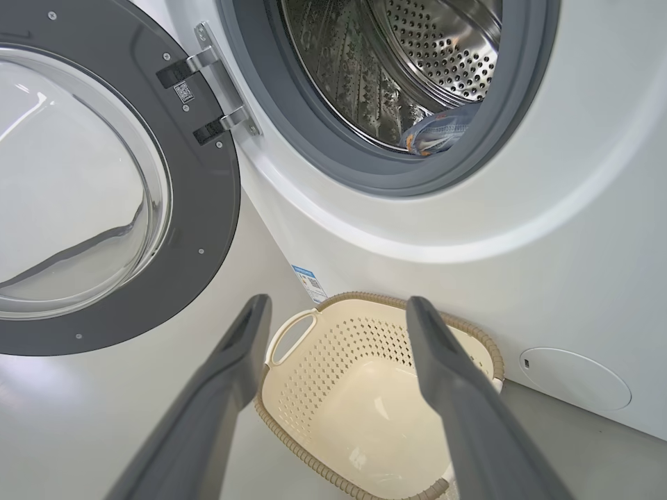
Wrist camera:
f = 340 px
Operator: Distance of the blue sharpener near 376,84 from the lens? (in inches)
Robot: No blue sharpener visible.
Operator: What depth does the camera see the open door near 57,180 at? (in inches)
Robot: ~14.2 inches.
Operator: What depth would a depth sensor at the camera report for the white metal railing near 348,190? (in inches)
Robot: Not visible.
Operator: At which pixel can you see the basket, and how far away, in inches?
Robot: 481,334, 15.0 inches
